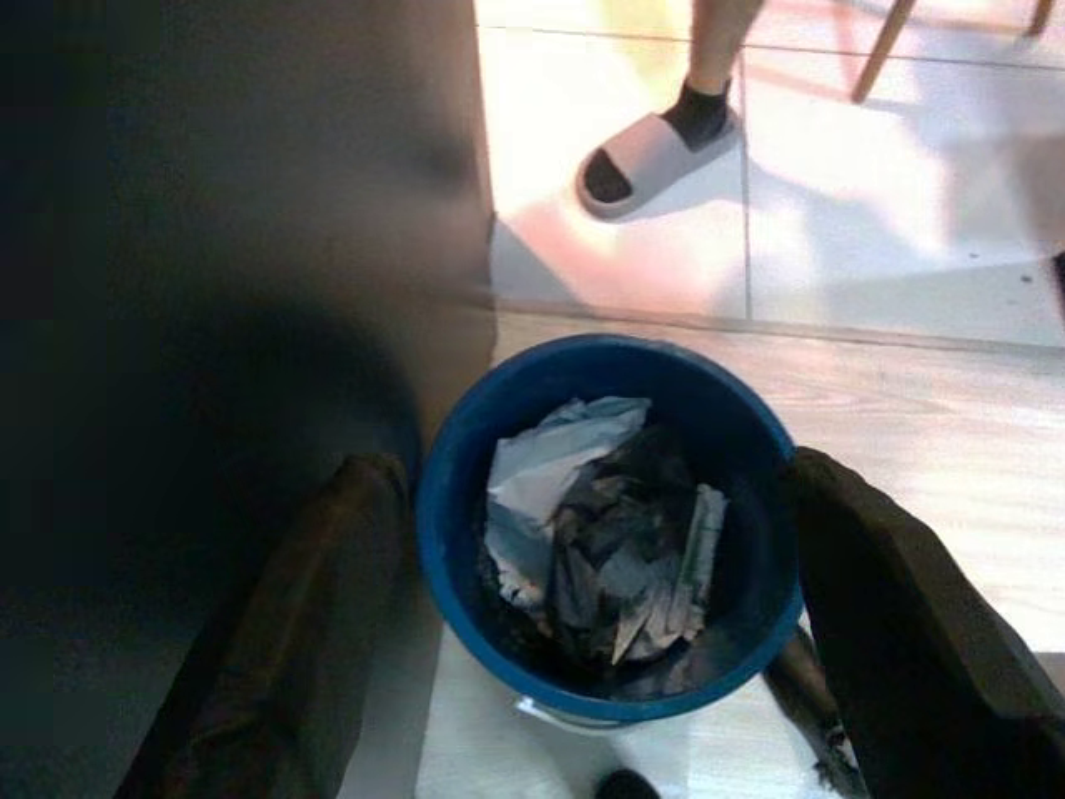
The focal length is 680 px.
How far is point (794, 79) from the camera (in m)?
0.990
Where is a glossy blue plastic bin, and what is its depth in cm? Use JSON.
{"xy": [738, 445], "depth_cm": 55.6}
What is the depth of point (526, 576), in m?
0.541
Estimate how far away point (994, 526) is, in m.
0.723
